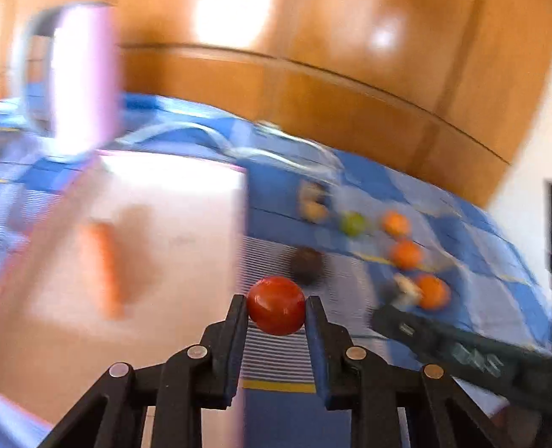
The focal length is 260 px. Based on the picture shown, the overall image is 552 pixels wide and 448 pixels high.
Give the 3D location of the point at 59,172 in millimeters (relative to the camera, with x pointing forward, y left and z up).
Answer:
(263, 299, 75)

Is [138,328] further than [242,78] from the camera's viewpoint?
No

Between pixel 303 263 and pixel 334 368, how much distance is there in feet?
0.527

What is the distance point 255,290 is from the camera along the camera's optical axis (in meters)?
0.117

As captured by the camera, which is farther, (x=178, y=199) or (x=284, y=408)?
(x=178, y=199)

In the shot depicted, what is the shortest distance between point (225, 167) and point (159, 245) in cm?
12.9

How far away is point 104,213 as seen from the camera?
0.746 feet

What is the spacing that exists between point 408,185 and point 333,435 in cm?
51.0

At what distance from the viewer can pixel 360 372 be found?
2.57 inches

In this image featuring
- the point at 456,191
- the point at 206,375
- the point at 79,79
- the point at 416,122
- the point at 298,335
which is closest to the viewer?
the point at 206,375

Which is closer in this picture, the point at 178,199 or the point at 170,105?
the point at 178,199

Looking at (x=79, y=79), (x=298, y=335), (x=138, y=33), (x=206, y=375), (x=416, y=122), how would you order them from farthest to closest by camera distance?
(x=416, y=122), (x=138, y=33), (x=79, y=79), (x=298, y=335), (x=206, y=375)

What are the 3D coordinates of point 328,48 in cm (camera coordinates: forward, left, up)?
(41.3, -10.1, 34.1)

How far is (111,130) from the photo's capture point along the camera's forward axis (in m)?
0.324

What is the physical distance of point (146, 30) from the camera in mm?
359

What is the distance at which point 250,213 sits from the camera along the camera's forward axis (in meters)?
0.297

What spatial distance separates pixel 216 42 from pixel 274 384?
530 millimetres

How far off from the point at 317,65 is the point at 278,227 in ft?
1.169

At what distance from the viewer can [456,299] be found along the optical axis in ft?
0.800

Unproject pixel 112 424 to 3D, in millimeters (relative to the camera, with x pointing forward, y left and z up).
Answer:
(40, 41, -50)

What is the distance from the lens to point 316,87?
0.466m

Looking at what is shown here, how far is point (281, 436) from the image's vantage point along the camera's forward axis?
0.121m

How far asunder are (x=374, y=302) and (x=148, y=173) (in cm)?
29.9
